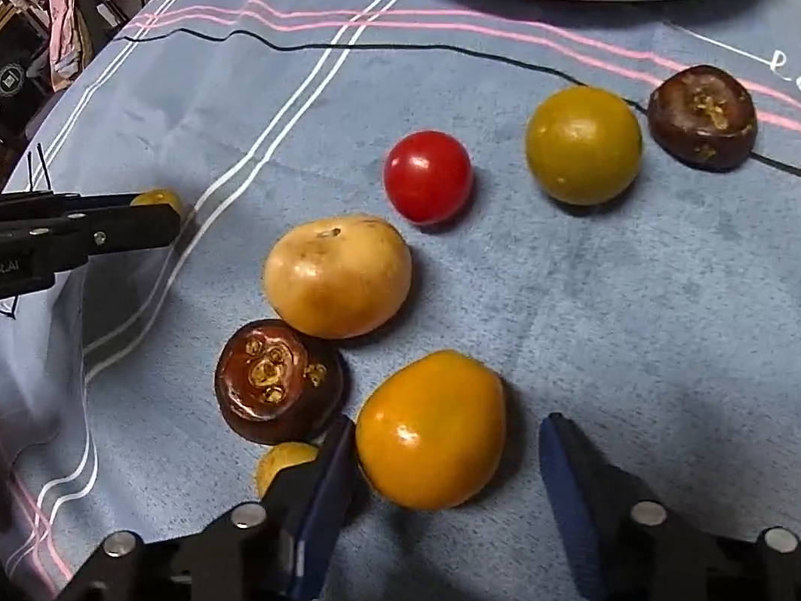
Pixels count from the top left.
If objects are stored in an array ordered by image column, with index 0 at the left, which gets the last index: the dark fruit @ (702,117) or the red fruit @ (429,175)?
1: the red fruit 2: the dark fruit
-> 2
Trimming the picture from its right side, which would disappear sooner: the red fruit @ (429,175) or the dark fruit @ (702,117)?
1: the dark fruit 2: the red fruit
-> 1
